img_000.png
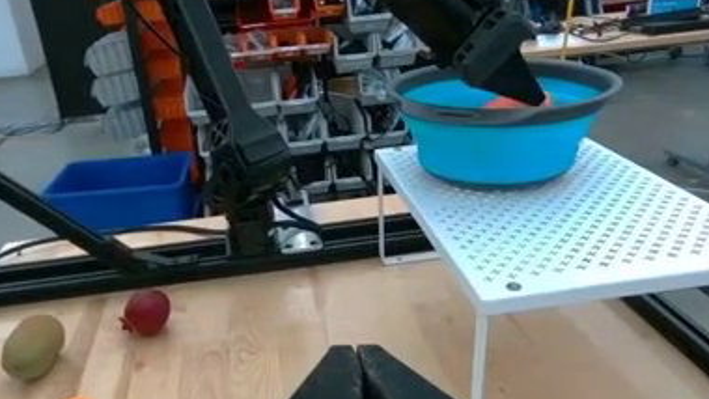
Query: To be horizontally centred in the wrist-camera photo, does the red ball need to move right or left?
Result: right
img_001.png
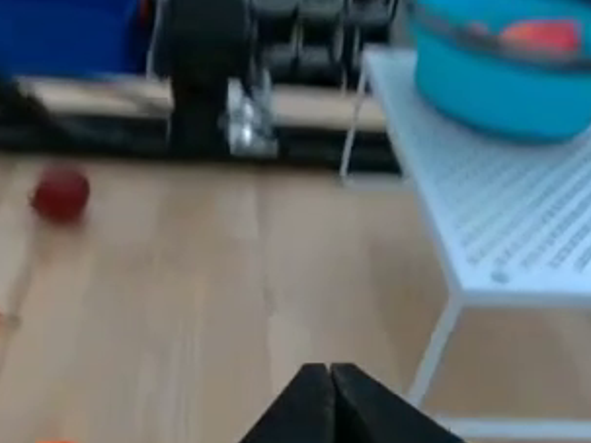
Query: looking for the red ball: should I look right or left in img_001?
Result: left
